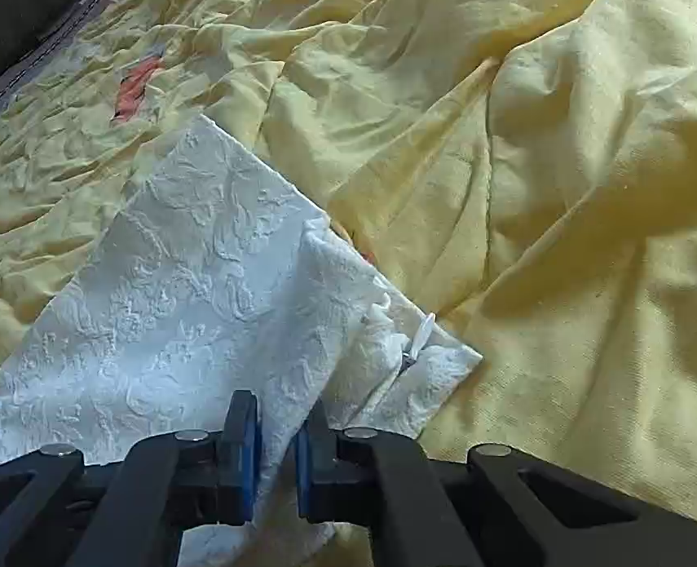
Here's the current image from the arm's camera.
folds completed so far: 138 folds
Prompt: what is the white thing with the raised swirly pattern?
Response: it's a piece of textured cloth.

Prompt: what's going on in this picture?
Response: a black gripper is at a white cloth with a raised pattern, which is lying on a wrinkled yellow fabric.

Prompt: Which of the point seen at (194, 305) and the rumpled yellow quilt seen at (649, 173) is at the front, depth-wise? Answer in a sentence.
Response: Pretty sure it's the rumpled yellow quilt.

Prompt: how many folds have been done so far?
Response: 138 folds

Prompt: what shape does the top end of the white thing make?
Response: it comes to a pointed corner.

